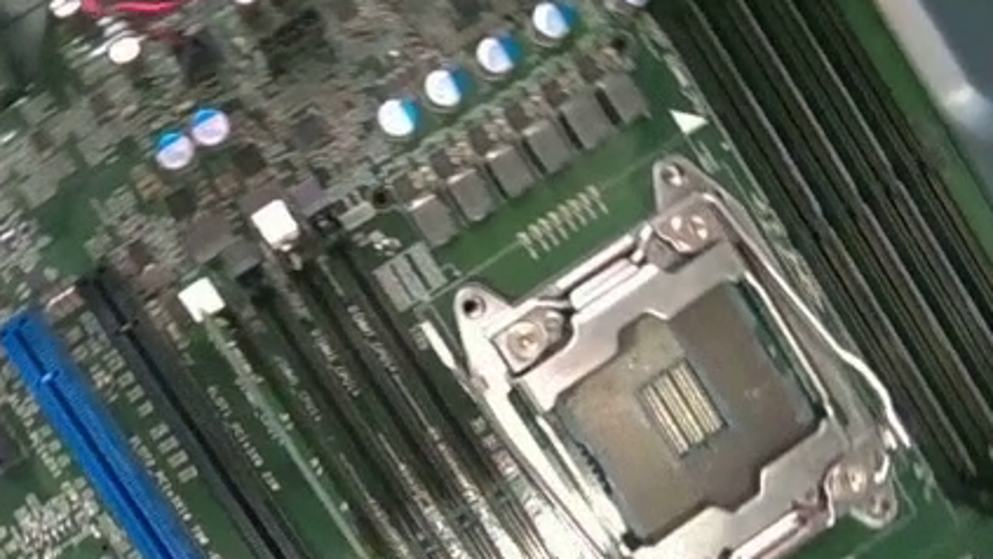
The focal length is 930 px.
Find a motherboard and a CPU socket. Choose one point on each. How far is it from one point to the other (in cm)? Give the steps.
Motherboard: at (512, 266), depth ≈ 21.5 cm
CPU socket: at (670, 388), depth ≈ 21.6 cm
Gap in the image plane ≈ 4.7 cm
Depth gap = 21.6 - 21.5 = 0.1 cm
Total distance = sqrt(gap in the image plane^2 + depth gap^2) = sqrt(4.7^2 + 0.1^2) = 4.7 cm
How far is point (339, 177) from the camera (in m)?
0.212
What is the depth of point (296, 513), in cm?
21.4
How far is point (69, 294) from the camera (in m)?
0.209
